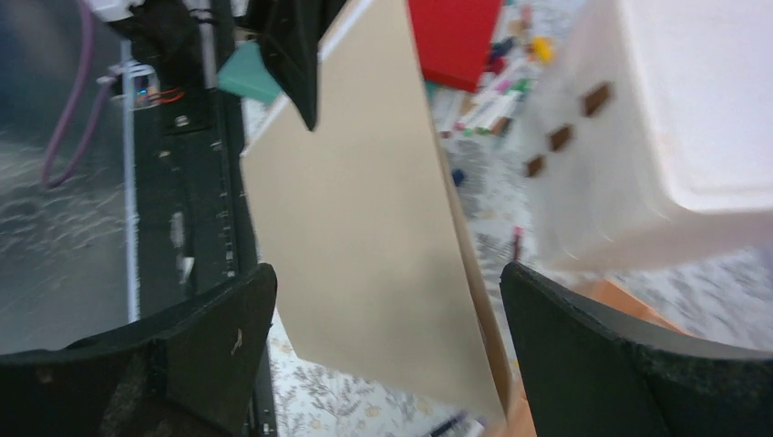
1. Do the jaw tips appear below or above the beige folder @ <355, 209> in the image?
Below.
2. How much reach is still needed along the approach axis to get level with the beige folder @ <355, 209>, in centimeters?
About 10.1 centimeters.
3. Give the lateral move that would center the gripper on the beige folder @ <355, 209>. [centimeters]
Left 2.3 centimeters.
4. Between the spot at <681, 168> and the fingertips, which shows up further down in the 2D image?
The fingertips.
